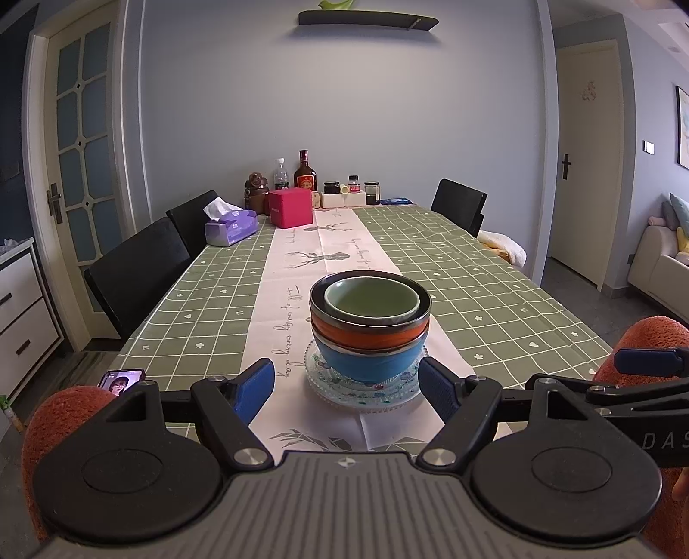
the blue bowl at (x=368, y=365) range from camera (centimetres): 30
farther one between the pale green bowl at (x=371, y=297) and the orange bowl at (x=369, y=338): pale green bowl
camera depth of the spot at pixel (x=166, y=334) (centimetres): 47
